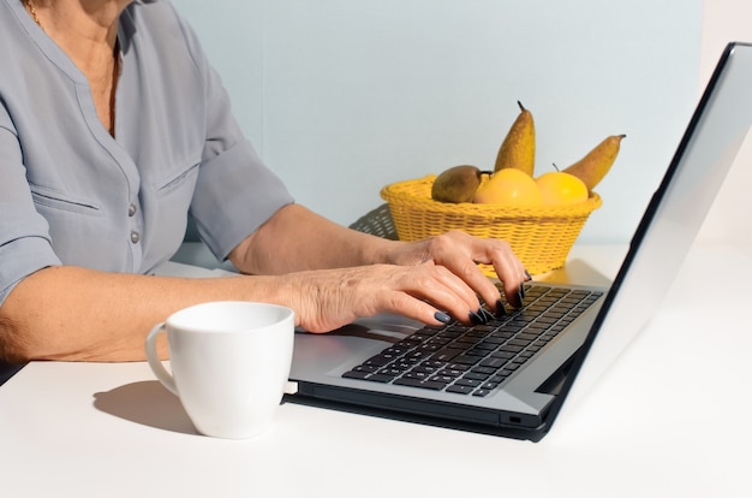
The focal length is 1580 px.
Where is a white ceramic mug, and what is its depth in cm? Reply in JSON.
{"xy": [227, 363], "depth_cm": 119.7}
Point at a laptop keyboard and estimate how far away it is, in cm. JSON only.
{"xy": [477, 347], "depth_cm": 138.9}
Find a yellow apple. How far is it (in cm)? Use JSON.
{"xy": [509, 189], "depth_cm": 177.3}
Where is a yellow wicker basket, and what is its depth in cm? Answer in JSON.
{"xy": [491, 223], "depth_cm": 176.5}
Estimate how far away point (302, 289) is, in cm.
144.9
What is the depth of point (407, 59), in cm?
201.8
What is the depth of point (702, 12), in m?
2.00
